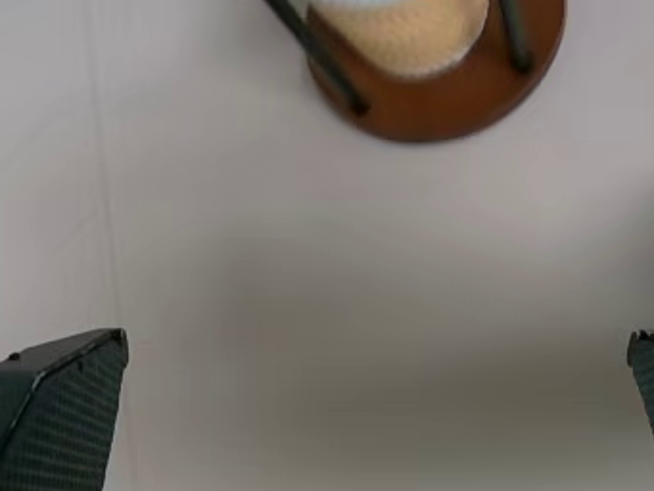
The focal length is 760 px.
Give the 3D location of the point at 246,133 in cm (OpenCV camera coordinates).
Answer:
(-3.5, -4.9, 33.3)

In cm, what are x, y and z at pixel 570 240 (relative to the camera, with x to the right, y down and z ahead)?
(9.0, -0.2, 28.2)

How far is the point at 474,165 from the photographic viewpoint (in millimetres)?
300

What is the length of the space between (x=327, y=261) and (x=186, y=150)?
0.09 meters

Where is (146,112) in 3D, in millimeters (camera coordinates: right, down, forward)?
(-84, -62, 352)

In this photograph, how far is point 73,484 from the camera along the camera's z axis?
0.267ft

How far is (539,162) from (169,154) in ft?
0.53

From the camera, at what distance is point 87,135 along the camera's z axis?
362 millimetres

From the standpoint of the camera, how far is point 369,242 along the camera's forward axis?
308mm

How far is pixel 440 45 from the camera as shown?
277 mm

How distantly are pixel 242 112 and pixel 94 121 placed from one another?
0.08 meters

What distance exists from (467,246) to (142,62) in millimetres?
177

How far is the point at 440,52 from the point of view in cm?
28.4

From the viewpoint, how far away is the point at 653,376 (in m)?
0.10

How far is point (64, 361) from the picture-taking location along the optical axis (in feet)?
0.27

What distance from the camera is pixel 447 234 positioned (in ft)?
0.98
